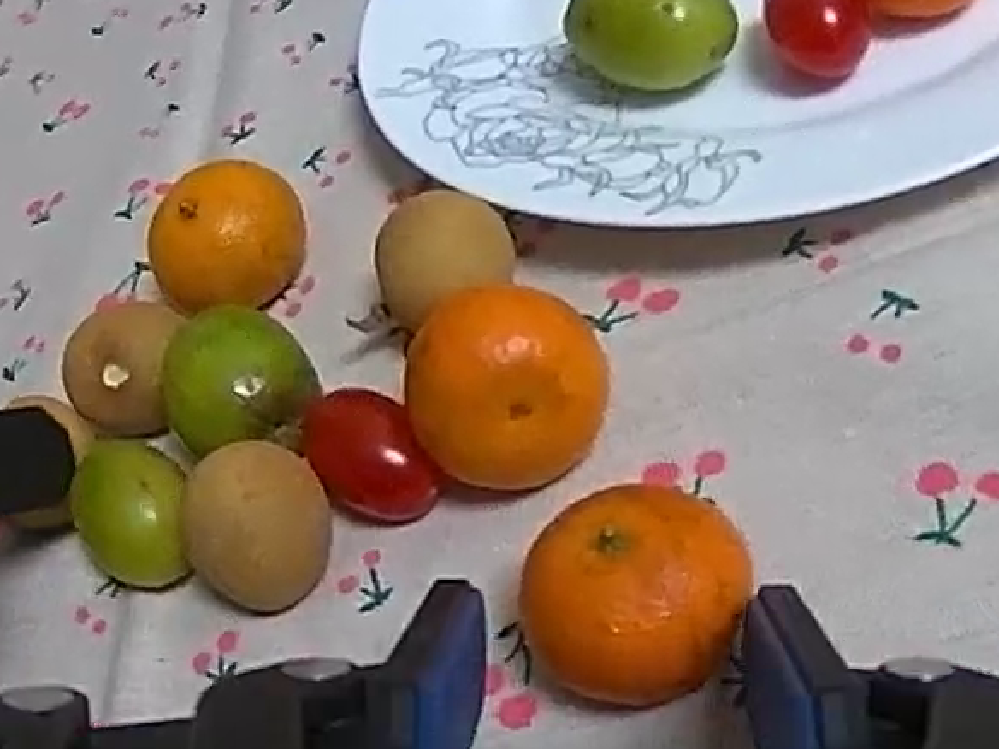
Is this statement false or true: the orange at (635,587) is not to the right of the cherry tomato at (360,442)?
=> false
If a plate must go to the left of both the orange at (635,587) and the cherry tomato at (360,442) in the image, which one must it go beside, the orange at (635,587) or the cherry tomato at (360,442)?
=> the cherry tomato
